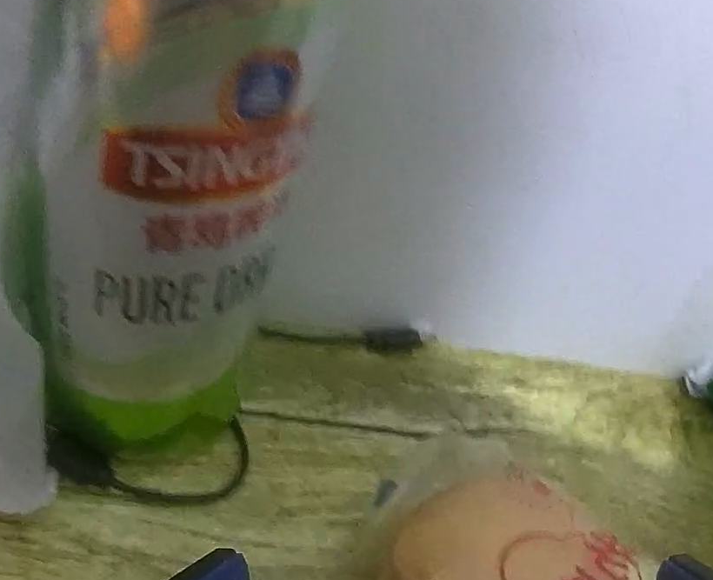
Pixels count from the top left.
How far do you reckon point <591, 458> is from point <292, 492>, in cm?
~11.4 centimetres.
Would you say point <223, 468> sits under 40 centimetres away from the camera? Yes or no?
Yes.
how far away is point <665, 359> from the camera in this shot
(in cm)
~26.9 centimetres.
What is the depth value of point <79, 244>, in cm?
~12.3 centimetres.
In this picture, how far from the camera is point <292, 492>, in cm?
~18.3 centimetres.
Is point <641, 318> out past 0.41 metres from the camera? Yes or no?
No.
